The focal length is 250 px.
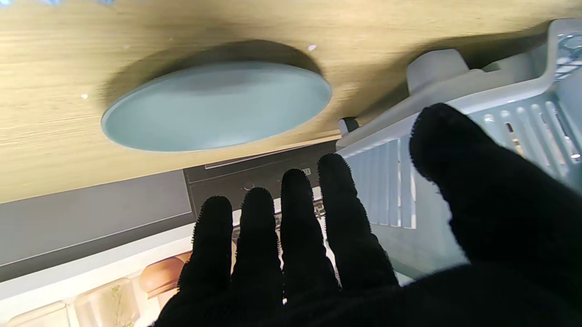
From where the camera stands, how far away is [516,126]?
0.22 m

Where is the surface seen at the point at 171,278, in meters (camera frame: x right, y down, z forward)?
(-0.238, 0.227, 0.479)

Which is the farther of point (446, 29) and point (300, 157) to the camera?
point (300, 157)

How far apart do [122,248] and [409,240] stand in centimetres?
47.8

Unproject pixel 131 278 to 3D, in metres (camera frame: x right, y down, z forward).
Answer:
(-0.299, 0.215, 0.451)

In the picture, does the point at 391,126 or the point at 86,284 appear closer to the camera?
the point at 391,126

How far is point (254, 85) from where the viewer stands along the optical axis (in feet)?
0.61

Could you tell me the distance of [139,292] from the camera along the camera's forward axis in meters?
0.45

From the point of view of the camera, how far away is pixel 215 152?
1.295ft

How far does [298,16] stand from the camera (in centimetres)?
14.2

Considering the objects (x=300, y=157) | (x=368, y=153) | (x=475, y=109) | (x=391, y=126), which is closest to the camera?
(x=475, y=109)

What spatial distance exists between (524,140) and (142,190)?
569mm

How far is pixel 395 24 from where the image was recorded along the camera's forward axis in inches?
6.92

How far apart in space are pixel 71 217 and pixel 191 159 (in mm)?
248

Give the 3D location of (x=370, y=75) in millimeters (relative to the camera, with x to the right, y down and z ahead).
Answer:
(79, -89, 256)

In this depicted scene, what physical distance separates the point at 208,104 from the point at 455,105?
198 millimetres

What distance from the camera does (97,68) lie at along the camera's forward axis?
140mm

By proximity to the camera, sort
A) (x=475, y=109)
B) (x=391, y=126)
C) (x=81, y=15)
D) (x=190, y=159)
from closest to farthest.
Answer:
(x=81, y=15) < (x=475, y=109) < (x=391, y=126) < (x=190, y=159)

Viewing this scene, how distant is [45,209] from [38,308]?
0.15 metres

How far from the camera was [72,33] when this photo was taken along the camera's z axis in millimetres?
113

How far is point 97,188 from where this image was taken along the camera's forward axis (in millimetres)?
445

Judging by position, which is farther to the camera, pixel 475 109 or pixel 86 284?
pixel 86 284

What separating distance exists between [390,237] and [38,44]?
29.1 centimetres
